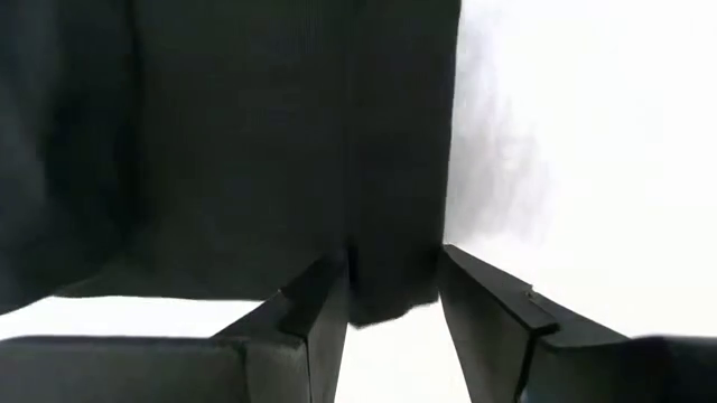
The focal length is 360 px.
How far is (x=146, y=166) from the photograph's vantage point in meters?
0.114

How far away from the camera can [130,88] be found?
4.20 inches

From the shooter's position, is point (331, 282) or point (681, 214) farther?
point (681, 214)

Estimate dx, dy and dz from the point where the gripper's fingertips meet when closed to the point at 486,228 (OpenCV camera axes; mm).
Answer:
(31, -11, 10)

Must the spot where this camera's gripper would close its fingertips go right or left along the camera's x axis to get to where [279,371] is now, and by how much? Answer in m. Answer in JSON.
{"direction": "left", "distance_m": 0.021}

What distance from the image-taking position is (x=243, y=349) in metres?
0.036

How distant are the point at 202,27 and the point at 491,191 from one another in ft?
0.325

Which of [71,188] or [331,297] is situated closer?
[331,297]

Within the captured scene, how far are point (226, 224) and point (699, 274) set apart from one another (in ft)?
0.536

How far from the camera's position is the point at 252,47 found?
103 mm

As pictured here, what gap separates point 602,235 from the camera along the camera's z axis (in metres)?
0.121

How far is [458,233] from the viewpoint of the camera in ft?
0.395

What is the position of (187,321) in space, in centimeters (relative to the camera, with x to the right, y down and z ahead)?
(-6.3, 4.3, 13.1)

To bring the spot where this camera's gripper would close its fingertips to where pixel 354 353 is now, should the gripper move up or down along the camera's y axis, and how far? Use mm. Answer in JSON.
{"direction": "down", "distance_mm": 35}

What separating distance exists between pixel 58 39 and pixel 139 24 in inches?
0.82

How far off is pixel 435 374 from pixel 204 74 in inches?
5.08

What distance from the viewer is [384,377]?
0.135 m

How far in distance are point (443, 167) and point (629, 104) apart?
0.060 meters

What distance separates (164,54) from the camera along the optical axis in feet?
0.339

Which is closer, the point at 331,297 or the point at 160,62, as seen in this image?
the point at 331,297

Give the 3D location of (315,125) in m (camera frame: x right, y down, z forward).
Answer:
(-0.014, -0.024, 0.109)

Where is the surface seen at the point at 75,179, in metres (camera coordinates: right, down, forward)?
(-0.087, -0.008, 0.109)

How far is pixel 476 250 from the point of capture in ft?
0.401

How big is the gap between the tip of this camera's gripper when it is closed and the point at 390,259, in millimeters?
9
